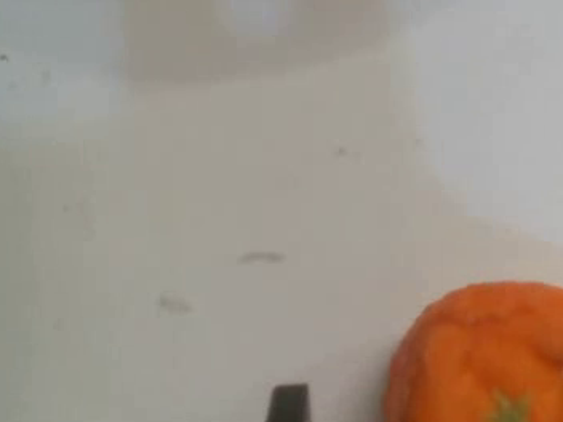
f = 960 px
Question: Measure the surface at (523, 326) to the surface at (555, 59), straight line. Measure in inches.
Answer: 4.0

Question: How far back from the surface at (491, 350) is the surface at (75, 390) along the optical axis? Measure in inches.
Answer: 2.7

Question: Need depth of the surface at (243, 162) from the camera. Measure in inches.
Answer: 10.0

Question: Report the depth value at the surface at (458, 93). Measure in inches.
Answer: 9.9

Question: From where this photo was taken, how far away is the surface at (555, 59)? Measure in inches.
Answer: 9.9

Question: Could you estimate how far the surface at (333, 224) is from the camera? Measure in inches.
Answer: 9.7

